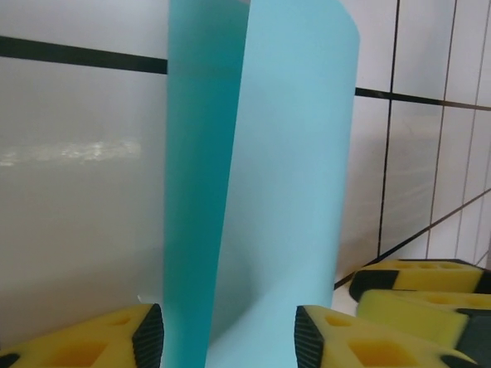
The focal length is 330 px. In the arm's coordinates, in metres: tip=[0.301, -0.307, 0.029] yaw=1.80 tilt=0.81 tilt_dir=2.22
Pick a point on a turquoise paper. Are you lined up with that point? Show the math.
Turquoise paper: at (206, 27)
Where the gripper would land if it went straight down: (194, 300)
Error right in the image ≈ 0.007 m
Error up in the image ≈ 0.084 m
Image right, in the arm's axes = (cos(yaw), sin(yaw)) = (cos(1.80), sin(1.80)) = (-0.227, 0.974)
Image up, in the arm's axes = (-sin(yaw), cos(yaw)) = (-0.974, -0.227)
Move = error right × image right + error up × image up = 0.007 × (-0.227, 0.974) + 0.084 × (-0.974, -0.227) = (-0.083, -0.012) m
Goal = tip + move = (0.301, -0.307) + (-0.083, -0.012) = (0.218, -0.319) m
Length of the move = √((-0.083)² + (-0.012)²) = 0.084 m
Lined up (within 0.02 m)? 0.084 ≥ 0.02, so no
